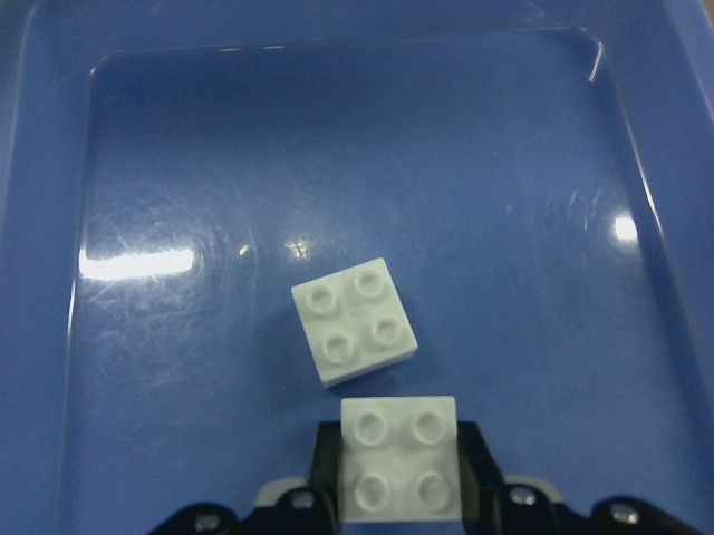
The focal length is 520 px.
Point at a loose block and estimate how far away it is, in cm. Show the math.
Location: (354, 321)
Edge pixels: (336, 272), (372, 370)
Size in the image = √((372 − 336)² + (370 − 272)²) = 104 px
Real size ≈ 3.4 cm
Depth = focal length × real size ÷ size in the image = 520 × 3.4 ÷ 104 = 17.0 cm
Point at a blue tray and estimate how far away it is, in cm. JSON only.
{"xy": [200, 133], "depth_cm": 20.9}
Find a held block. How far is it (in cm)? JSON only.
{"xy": [399, 457], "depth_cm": 14.3}
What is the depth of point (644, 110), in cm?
20.4
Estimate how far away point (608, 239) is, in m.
0.198
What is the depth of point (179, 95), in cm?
21.4
